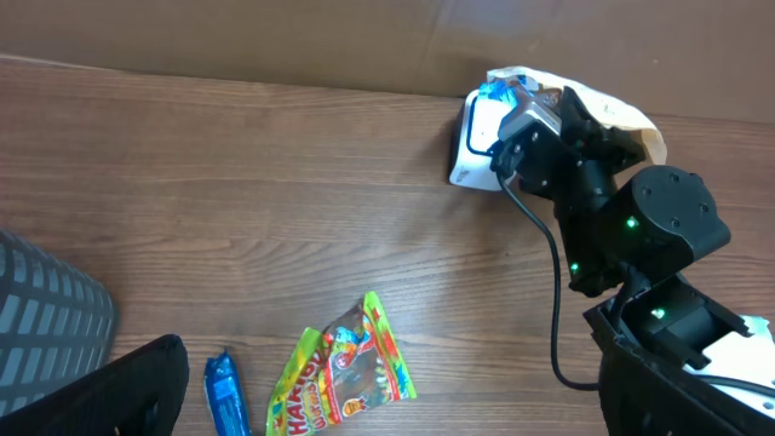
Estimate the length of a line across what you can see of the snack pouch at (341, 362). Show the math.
Actual size ~ 15.0 cm
Opposite edges: (276, 386), (395, 343)
Apparent size = sqrt((395 - 276)**2 + (386 - 343)**2) = 127 px
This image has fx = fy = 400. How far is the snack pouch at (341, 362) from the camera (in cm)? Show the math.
Depth = focal length * actual size / apparent size = 400 * 15.0 / 127 = 47.2 cm
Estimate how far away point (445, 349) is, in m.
0.52
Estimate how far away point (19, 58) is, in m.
0.56
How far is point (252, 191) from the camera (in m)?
0.55
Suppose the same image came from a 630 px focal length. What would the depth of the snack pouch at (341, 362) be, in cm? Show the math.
Depth = focal length * actual size / apparent size = 630 * 15.0 / 127 = 74.4 cm
